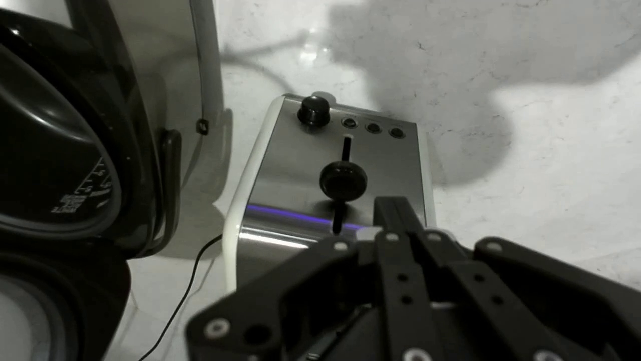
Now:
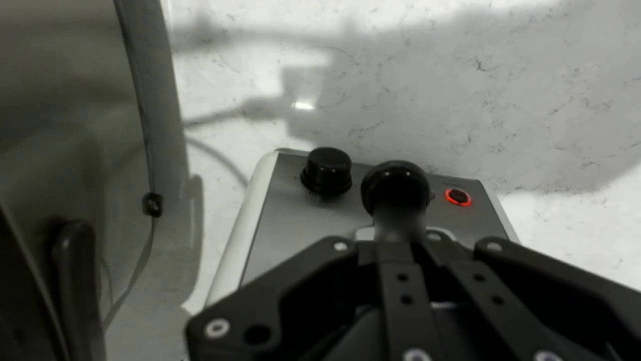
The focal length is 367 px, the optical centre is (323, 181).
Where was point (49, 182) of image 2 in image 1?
[162, 109]
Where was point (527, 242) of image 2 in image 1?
[454, 171]
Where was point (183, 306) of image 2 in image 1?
[214, 204]
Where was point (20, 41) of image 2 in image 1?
[155, 37]
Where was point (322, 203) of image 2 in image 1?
[310, 131]
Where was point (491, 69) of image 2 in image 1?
[427, 49]
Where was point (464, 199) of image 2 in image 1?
[401, 134]
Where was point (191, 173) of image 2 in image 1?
[225, 107]
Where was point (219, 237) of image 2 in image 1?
[242, 154]
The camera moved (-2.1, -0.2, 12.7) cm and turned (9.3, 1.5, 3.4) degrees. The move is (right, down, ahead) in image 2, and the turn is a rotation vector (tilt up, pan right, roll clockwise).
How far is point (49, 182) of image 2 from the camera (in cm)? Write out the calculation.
Same point in image 1: (162, 109)
Lens distortion: small
Corrected for the turn = (162, 109) rotated by (-9.3, -1.5, -3.4) degrees = (151, 179)
Disparity in x = 151 - 49 = 102 px
Pixels from centre = 151 - 323 = -172 px
Depth = (focal length × move right - pixels from centre × move ahead) / disparity = (367 × (-2.1) - (-172) × 12.7) / 102 = (-770.7 - (-2184.4)) / 102 = 1413.7 / 102 = 13.9 cm
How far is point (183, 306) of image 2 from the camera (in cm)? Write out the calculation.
Same point in image 1: (214, 204)
Lens distortion: small
Corrected for the turn = (214, 204) rotated by (-9.3, -1.5, -3.4) degrees = (204, 272)
Disparity in y = 272 - 306 = -34 px
Pixels from centre = 272 - 181 = 91 px
Depth = (focal length × move down - pixels from centre × move ahead) / disparity = (367 × (-0.2) - 91 × 12.7) / (-34) = (-73.4 - 1155.7) / (-34) = -1229.1 / (-34) = 36.1 cm
